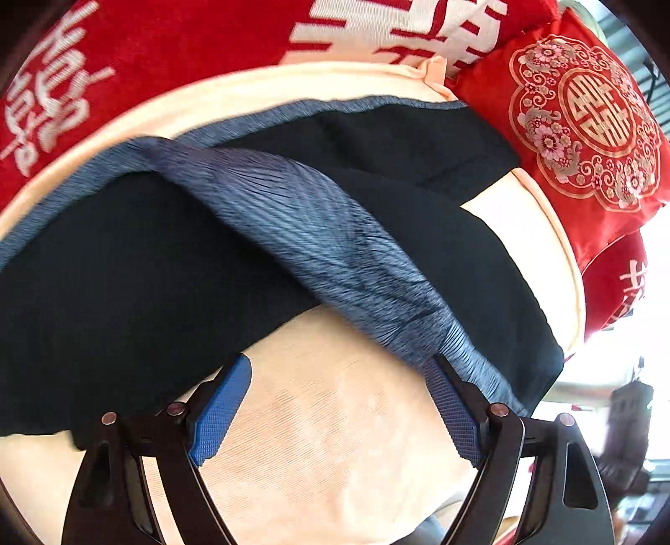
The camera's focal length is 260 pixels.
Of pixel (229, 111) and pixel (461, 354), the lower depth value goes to pixel (461, 354).
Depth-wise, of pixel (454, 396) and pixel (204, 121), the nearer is pixel (454, 396).
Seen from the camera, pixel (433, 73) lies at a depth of 352 millimeters.
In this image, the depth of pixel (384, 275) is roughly 155 millimeters.
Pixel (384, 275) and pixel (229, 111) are 252 millimeters apart.
